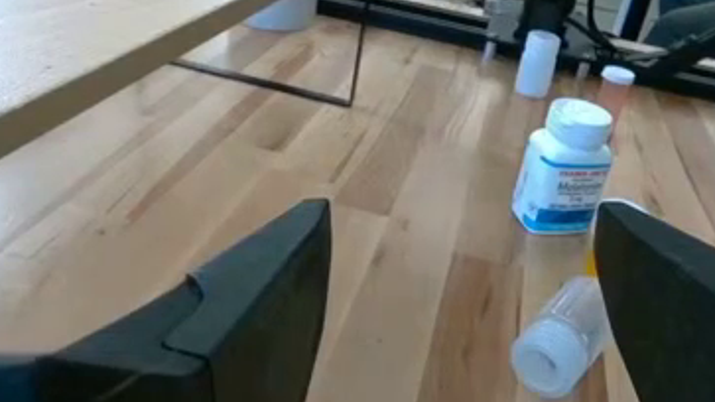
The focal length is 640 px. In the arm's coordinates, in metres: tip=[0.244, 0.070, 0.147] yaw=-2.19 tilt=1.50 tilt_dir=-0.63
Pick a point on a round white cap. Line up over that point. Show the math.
Round white cap: pixel (546, 351)
Where the gripper would land: below the image
Gap right in the image ≈ 0.071 m
Gap up in the image ≈ 0.129 m
Image right, in the arm's axes = (cos(yaw), sin(yaw)) = (cos(-2.19), sin(-2.19)) = (-0.580, -0.814)
Image up, in the arm's axes = (-sin(yaw), cos(yaw)) = (0.814, -0.580)
Move = gap right × image right + gap up × image up = 0.071 × (-0.580, -0.814) + 0.129 × (0.814, -0.580) = (0.064, -0.133) m
Target = tip + move = (0.244, 0.070) + (0.064, -0.133) = (0.308, -0.063) m
Distance to move = √(0.064² + (-0.133)²) = 0.148 m
Lined up before the move (within 0.02 m)? 0.148 ≥ 0.02, so no
